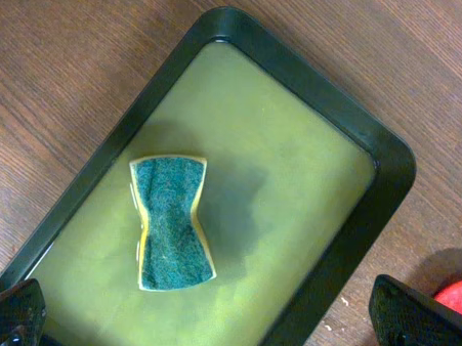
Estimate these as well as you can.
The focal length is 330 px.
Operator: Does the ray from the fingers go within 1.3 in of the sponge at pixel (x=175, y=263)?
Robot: Nope.
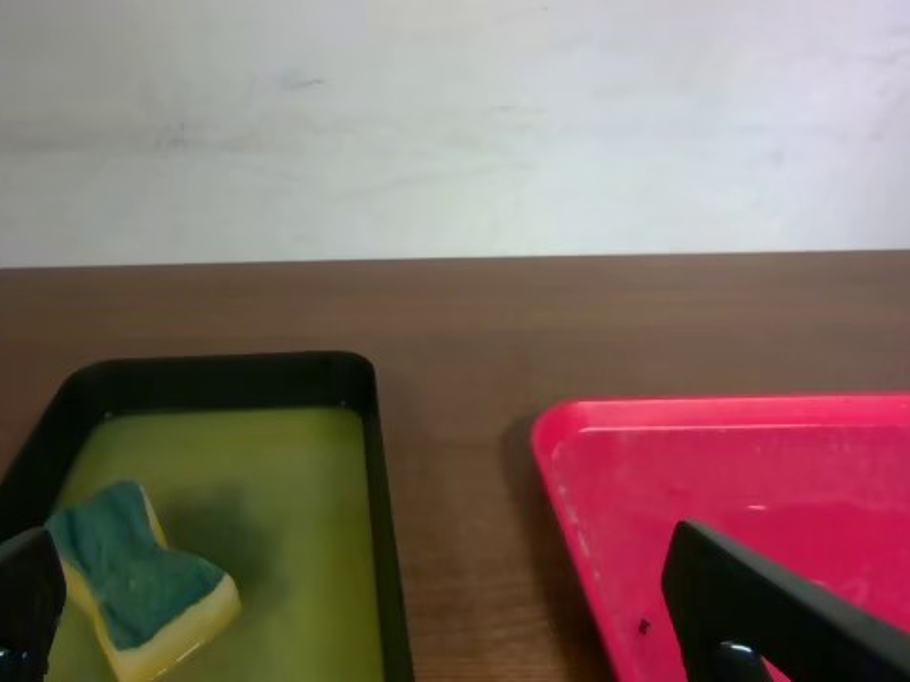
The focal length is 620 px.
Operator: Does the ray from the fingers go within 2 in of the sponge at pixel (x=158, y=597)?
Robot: Nope.
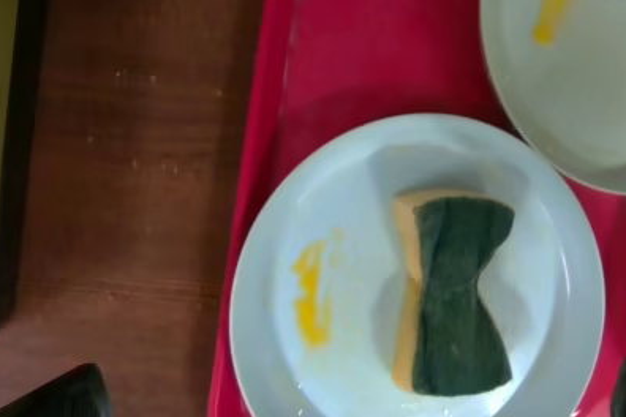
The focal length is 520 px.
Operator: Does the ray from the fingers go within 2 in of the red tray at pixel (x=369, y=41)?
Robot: Yep.
